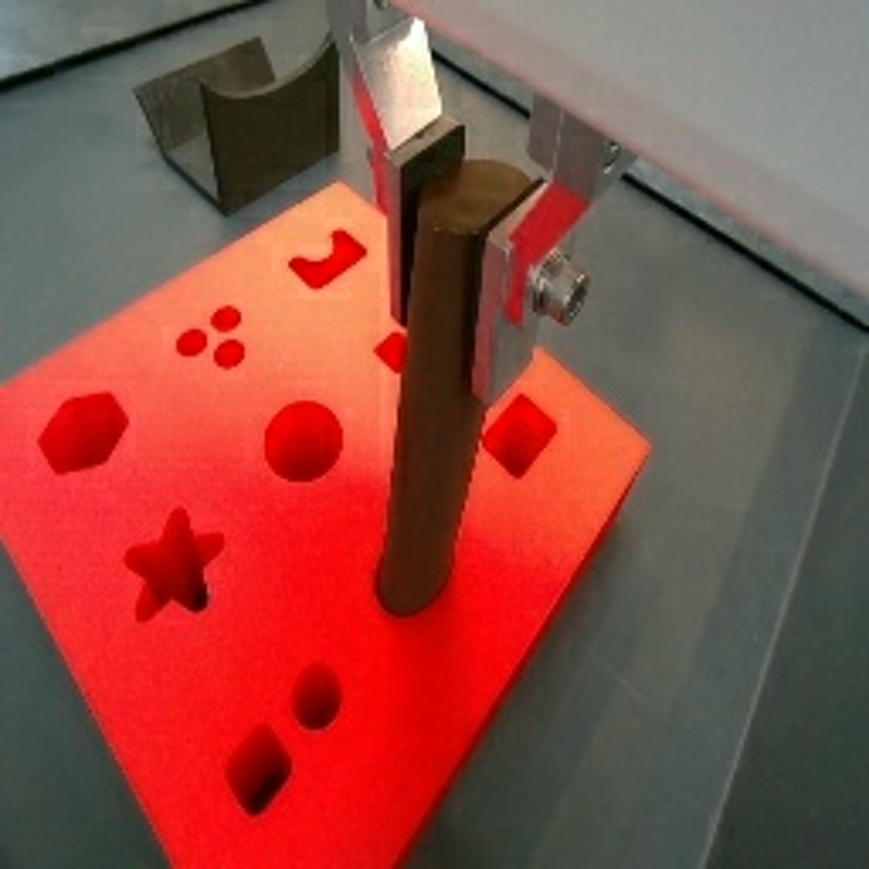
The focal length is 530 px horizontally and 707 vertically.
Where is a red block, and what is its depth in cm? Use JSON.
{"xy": [263, 673], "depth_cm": 19.1}
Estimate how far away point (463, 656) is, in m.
0.202
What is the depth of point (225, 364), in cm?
27.1
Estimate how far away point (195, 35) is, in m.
0.535
